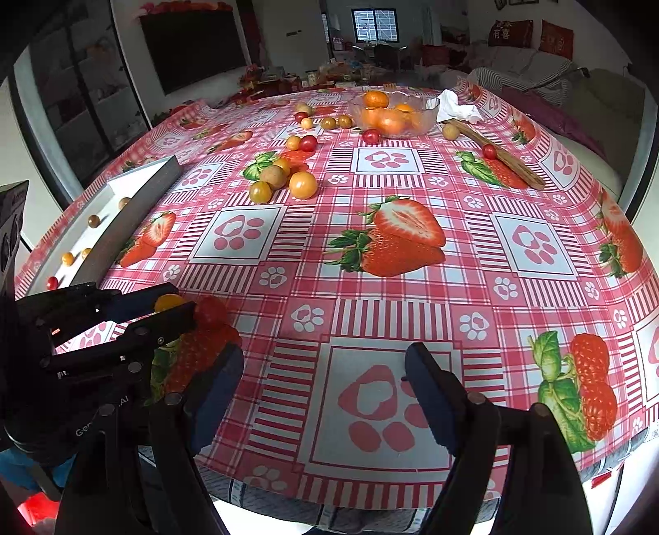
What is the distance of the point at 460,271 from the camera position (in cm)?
14.8

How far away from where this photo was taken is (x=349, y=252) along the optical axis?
17.1 centimetres

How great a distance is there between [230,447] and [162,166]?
1.160 feet

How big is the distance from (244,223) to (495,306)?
204mm

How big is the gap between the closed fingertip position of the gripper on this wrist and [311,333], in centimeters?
1.4

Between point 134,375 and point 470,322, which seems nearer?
point 134,375

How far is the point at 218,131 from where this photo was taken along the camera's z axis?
0.447 metres

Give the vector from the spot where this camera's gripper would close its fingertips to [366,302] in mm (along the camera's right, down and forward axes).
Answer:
(24, -24, 16)

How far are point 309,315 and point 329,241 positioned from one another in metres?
0.061

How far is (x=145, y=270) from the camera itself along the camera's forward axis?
0.197 metres

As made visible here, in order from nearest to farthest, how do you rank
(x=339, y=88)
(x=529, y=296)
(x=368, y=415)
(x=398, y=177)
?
1. (x=368, y=415)
2. (x=529, y=296)
3. (x=398, y=177)
4. (x=339, y=88)

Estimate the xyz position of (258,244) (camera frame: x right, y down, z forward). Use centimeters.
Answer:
(-5.0, -2.9, 19.1)

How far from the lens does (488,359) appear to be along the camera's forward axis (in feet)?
0.362

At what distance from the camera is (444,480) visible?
0.076 meters

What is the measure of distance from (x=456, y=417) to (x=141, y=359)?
5.22 inches

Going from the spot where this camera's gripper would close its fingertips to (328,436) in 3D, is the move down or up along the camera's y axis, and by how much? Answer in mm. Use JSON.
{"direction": "down", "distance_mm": 35}

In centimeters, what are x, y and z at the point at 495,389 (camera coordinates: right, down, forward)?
(8.9, 5.6, 9.9)

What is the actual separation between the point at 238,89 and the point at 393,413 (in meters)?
3.974

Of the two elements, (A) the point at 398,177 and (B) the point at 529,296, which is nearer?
(B) the point at 529,296

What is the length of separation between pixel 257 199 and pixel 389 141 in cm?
19.0

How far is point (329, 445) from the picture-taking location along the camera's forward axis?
98 millimetres

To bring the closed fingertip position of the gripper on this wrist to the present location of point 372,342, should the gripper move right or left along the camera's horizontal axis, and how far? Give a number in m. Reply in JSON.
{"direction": "right", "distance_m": 0.025}

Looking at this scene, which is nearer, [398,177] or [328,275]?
[328,275]

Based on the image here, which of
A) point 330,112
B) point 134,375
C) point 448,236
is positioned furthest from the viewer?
point 330,112

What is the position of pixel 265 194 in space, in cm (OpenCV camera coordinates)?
(-5.2, -7.8, 21.6)

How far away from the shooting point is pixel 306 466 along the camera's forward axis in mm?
91

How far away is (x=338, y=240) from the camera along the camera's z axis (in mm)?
180
